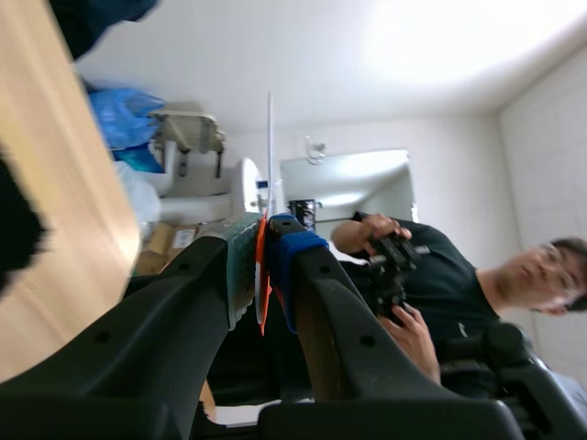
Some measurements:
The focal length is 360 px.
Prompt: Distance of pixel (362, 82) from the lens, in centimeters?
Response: about 186.7 cm

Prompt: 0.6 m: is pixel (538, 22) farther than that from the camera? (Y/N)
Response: Y

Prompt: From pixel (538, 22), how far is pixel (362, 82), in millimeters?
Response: about 780 mm

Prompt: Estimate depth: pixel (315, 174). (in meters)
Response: about 2.716 m

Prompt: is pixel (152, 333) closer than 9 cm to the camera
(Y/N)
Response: Y

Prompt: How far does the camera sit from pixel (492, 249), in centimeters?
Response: about 235.9 cm

